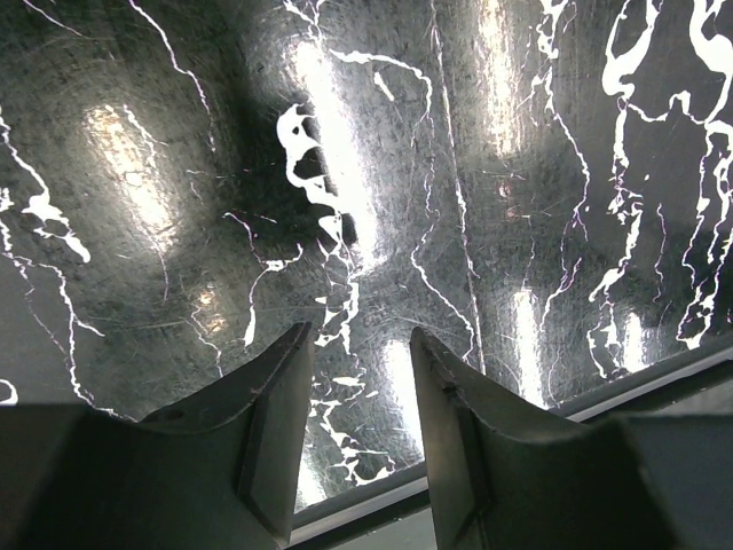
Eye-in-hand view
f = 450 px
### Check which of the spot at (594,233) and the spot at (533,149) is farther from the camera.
The spot at (594,233).

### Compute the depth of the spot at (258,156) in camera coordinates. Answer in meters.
Around 0.157 m.

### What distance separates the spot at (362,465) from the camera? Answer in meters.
Around 0.245 m.

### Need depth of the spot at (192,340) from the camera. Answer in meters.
Around 0.183 m.

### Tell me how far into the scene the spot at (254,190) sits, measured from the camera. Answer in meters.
Around 0.162 m.

